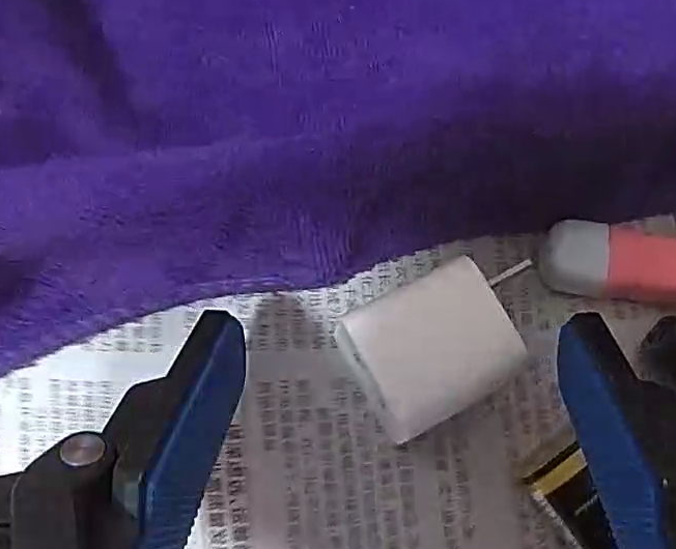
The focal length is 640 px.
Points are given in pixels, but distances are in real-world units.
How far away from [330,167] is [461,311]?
0.036m

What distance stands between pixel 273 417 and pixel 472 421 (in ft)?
0.140

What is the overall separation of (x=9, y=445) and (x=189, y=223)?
70mm

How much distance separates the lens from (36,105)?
131 mm

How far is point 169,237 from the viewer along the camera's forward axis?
0.119m

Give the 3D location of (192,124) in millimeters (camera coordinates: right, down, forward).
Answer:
(-36, -35, 149)

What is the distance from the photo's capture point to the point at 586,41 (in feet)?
0.532

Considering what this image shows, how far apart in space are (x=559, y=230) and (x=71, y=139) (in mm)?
112

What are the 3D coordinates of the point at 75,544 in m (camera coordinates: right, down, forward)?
(-0.031, 0.033, 0.066)

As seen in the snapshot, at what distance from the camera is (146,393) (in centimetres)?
9.6

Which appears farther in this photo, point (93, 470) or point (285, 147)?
point (285, 147)

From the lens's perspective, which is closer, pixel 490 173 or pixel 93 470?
pixel 93 470

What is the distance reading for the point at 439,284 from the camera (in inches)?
4.67

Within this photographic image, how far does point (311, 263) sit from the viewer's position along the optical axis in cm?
13.4

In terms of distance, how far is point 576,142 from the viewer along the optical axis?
0.384 feet

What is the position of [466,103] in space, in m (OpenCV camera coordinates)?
(0.032, -0.043, 0.154)

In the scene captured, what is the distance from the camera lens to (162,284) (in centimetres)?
13.1

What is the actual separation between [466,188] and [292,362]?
2.07 inches

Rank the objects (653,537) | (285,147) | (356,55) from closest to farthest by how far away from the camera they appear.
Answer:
(653,537) → (285,147) → (356,55)

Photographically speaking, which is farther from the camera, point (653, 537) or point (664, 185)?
point (664, 185)

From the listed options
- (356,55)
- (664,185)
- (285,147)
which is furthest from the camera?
(356,55)

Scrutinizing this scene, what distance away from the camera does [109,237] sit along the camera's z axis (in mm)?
115

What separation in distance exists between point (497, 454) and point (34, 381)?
0.104m
